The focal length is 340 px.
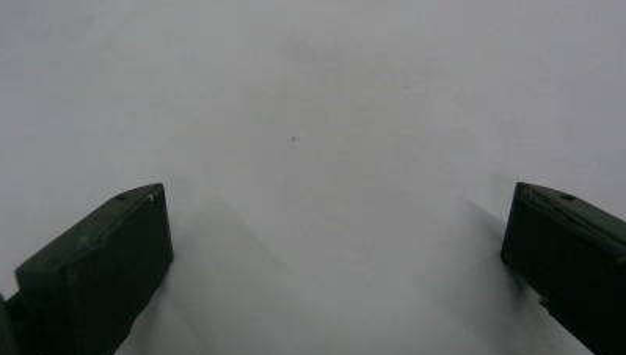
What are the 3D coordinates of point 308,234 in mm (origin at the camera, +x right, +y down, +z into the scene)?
(-1, 16, 98)

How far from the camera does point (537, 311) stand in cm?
9.0

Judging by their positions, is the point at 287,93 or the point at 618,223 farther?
the point at 287,93

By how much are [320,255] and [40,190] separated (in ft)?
0.292

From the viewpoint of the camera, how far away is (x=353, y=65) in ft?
0.411

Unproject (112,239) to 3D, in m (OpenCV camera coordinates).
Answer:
(-0.037, 0.012, 0.062)

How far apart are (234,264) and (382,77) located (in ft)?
0.266

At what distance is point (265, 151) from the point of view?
0.360 feet

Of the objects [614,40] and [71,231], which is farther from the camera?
[614,40]

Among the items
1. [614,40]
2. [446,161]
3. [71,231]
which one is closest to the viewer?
[71,231]

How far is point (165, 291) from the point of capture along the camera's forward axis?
0.091m

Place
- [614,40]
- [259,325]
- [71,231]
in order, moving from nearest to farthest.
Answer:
[71,231]
[259,325]
[614,40]

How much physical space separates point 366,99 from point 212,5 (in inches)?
3.03

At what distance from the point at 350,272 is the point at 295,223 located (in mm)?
21

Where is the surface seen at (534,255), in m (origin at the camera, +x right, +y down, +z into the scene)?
(0.048, 0.017, 0.075)

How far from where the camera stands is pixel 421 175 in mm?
106

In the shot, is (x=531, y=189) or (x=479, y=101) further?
(x=479, y=101)

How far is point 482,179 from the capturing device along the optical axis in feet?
0.347

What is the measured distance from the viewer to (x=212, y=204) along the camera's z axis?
0.334 feet

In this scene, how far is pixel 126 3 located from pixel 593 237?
0.563ft

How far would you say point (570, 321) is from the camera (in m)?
0.068

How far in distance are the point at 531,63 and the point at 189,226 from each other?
132mm

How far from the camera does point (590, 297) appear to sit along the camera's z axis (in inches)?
2.51
